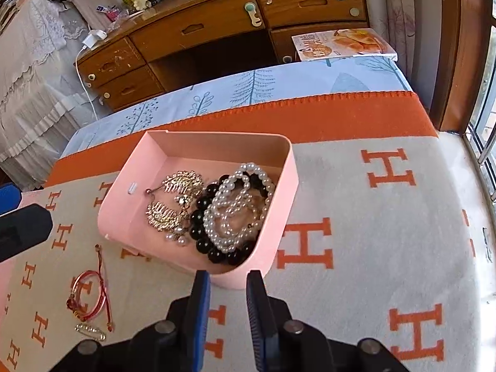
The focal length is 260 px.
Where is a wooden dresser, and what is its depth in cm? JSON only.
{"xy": [201, 35], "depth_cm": 74.0}
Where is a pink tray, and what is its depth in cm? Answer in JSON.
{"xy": [160, 154], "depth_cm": 30.6}
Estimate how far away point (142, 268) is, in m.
0.250
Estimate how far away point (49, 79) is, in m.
0.887
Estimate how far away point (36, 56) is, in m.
0.833
